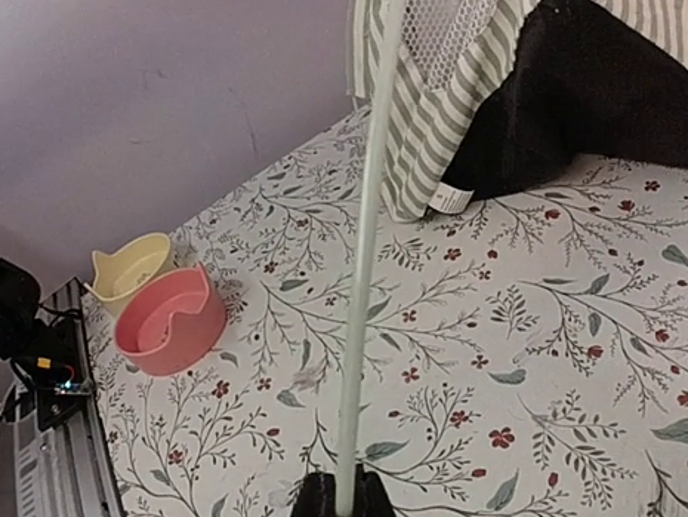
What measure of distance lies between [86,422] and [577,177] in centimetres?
57.9

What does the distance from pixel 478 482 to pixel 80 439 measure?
39.8 cm

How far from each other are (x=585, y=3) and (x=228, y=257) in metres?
0.481

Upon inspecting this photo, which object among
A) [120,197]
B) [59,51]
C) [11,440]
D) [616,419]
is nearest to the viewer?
[616,419]

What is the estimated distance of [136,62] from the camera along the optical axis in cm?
67.3

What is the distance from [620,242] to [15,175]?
78.5cm

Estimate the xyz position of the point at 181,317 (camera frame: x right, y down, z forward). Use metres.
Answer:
(-0.154, 0.057, 0.461)

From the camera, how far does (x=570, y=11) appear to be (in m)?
0.320

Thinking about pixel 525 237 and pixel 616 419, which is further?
pixel 525 237

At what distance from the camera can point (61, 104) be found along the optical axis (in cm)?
64.2

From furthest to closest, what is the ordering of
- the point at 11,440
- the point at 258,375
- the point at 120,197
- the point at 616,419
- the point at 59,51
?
1. the point at 120,197
2. the point at 59,51
3. the point at 11,440
4. the point at 258,375
5. the point at 616,419

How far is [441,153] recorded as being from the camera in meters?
0.446

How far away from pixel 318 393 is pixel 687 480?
28.3cm

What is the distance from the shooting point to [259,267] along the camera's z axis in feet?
1.880

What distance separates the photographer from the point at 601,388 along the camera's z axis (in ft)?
1.021

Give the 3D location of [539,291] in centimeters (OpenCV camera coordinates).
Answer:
(16.2, 2.8, 39.8)

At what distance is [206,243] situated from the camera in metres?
0.660

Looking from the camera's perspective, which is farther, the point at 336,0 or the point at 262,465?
the point at 336,0

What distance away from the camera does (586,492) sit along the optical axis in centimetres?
26.4

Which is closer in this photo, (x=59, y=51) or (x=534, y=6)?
(x=534, y=6)

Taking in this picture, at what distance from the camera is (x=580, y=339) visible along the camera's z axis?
347mm

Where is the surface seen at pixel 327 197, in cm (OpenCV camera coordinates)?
(-2.1, -7.6, 63.4)

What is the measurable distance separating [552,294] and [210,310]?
0.323 m
